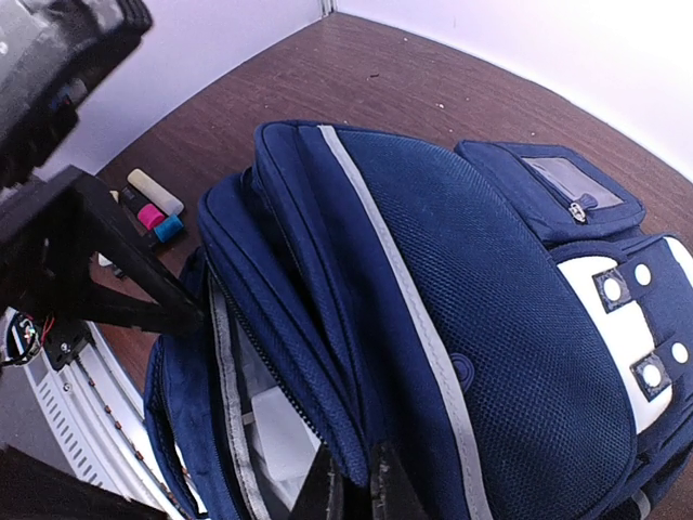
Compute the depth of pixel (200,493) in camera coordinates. 16.6 cm.
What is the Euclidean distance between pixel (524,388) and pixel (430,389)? 4.3 cm.
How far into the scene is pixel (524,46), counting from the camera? 50.3 cm.
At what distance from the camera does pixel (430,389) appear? 10.9 cm.
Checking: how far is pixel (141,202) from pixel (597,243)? 48.8 cm.
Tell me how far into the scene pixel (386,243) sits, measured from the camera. 14.6 cm.
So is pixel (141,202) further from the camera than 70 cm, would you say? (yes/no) No.
